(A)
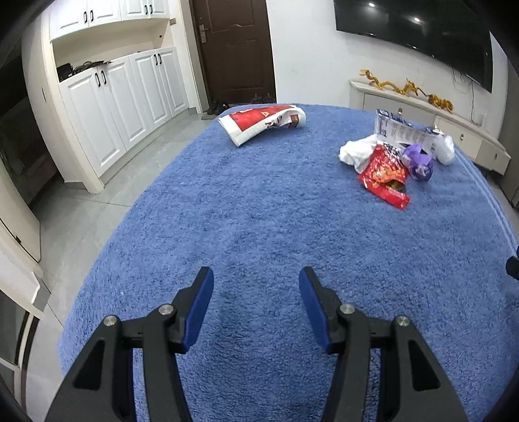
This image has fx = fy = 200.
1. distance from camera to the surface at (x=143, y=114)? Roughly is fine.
I'd say 1382 mm.
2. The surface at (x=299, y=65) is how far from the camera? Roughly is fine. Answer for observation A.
That's 1130 mm.
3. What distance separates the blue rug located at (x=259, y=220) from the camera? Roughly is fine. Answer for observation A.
The camera is 173 mm from the blue rug located at (x=259, y=220).
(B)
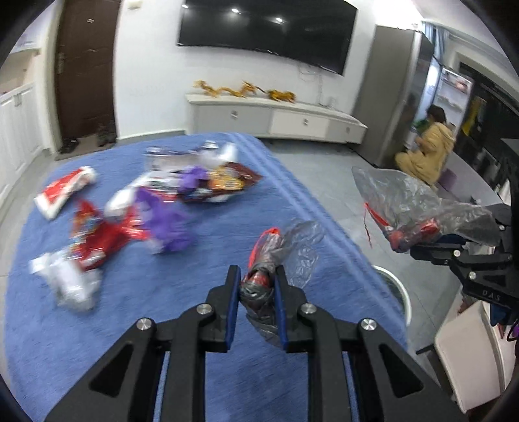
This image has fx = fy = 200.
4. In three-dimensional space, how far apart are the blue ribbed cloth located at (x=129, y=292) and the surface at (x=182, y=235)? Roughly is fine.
~86 mm
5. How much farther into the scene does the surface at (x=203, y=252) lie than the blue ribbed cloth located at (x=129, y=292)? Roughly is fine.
Roughly 56 mm farther from the camera.
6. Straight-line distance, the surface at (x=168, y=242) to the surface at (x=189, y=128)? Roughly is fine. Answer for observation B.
approx 1307 mm
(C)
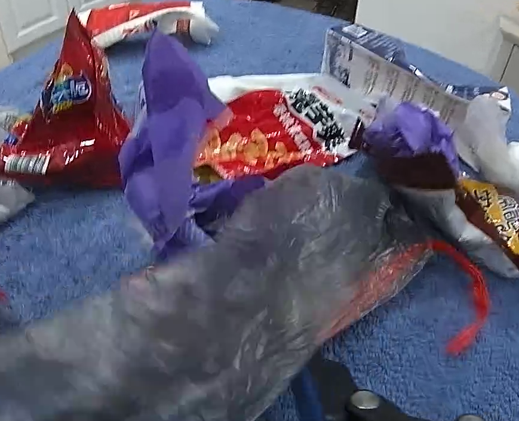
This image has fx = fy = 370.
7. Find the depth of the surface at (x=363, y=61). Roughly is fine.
It's roughly 213 mm from the lens.
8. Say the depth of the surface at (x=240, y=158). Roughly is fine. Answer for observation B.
Around 391 mm.
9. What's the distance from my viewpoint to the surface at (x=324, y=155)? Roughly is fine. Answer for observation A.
Maybe 237 mm.
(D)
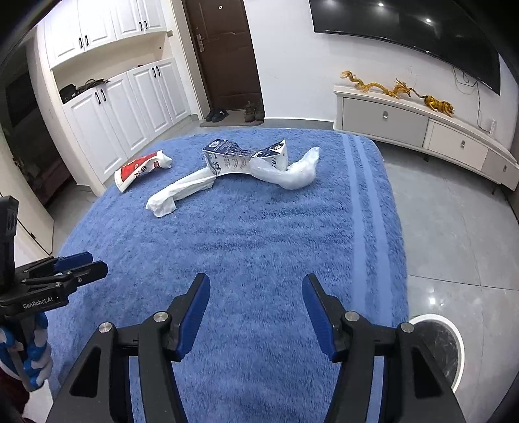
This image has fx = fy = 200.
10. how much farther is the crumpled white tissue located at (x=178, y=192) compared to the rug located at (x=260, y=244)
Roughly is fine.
Something like 64 mm.
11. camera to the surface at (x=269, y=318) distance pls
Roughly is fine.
I'd estimate 161 mm.
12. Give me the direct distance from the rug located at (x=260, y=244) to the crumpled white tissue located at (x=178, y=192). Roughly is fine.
I'd say 151 mm.
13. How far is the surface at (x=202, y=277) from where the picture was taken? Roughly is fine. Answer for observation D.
Estimated at 107 mm.
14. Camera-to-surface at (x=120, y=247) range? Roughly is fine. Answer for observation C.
The camera is 153 mm from the surface at (x=120, y=247).
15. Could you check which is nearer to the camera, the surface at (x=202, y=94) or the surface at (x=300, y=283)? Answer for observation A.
It looks like the surface at (x=300, y=283) is nearer.
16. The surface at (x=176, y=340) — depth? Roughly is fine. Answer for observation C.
84 mm from the camera.
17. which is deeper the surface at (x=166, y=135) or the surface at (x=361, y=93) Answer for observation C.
The surface at (x=361, y=93) sits farther back.
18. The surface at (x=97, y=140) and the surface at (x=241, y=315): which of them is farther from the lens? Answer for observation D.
The farther one is the surface at (x=97, y=140).
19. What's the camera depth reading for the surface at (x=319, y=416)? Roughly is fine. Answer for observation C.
Close to 74 mm.
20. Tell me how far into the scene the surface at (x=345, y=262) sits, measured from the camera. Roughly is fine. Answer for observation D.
I'd estimate 181 mm.
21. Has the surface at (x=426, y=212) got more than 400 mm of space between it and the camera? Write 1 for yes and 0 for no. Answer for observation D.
1
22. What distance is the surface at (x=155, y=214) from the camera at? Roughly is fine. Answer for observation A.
196 mm from the camera.
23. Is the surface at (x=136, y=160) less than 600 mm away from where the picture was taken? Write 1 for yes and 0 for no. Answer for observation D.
1
